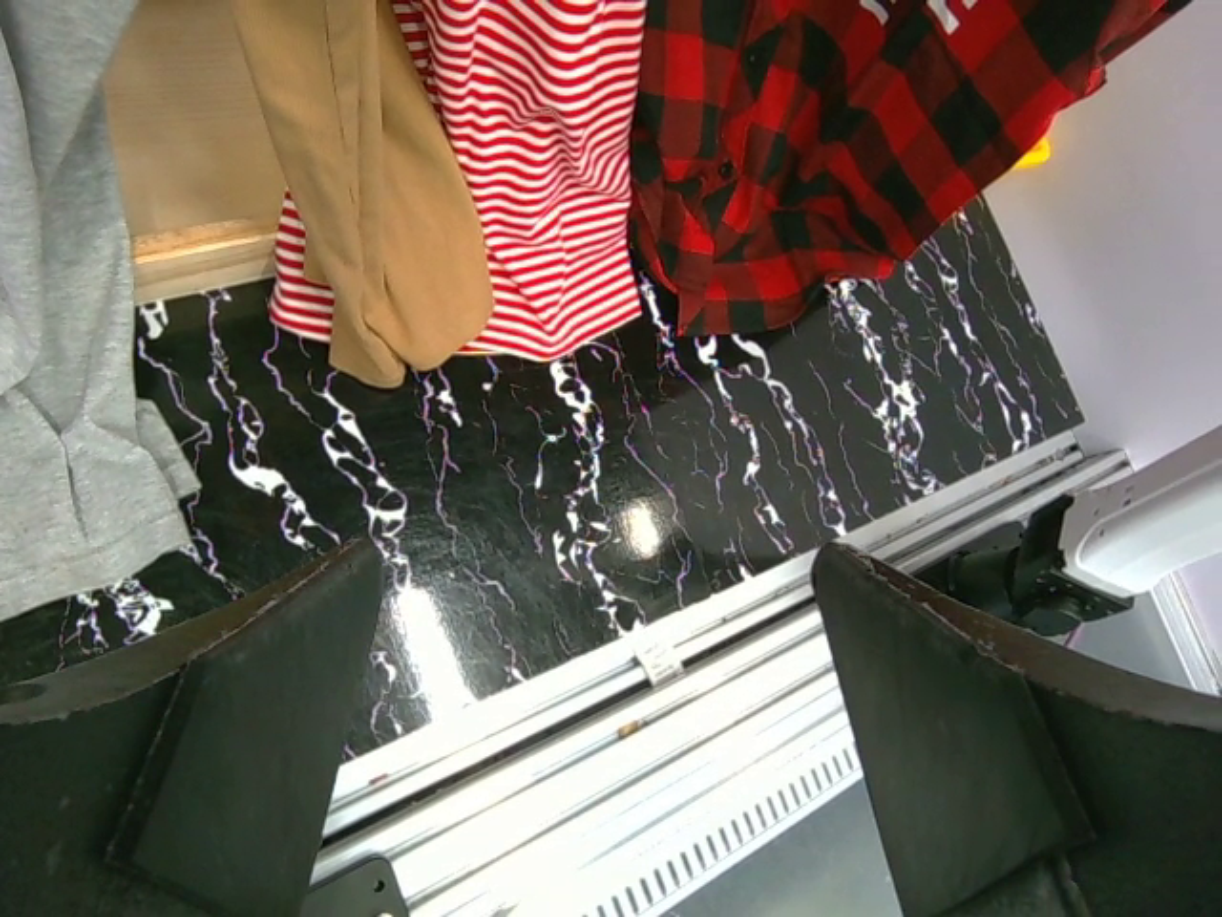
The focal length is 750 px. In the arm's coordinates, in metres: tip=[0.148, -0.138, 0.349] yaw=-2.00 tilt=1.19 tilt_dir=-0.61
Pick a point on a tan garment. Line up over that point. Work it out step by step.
Tan garment: pixel (363, 148)
Where the gripper would land: (376, 640)
Error right in the picture ≈ -0.049 m
Error up in the picture ≈ 0.224 m
Picture right, in the arm's axes = (cos(yaw), sin(yaw)) = (cos(-2.00), sin(-2.00)) = (-0.416, -0.909)
Picture up, in the arm's axes = (-sin(yaw), cos(yaw)) = (0.909, -0.416)
Move = error right × picture right + error up × picture up = -0.049 × (-0.416, -0.909) + 0.224 × (0.909, -0.416) = (0.224, -0.049) m
Goal = tip + move = (0.148, -0.138) + (0.224, -0.049) = (0.372, -0.187) m
Length of the move = √(0.224² + (-0.049)²) = 0.229 m
Already lined up (within 0.02 m)? 0.229 ≥ 0.02, so no
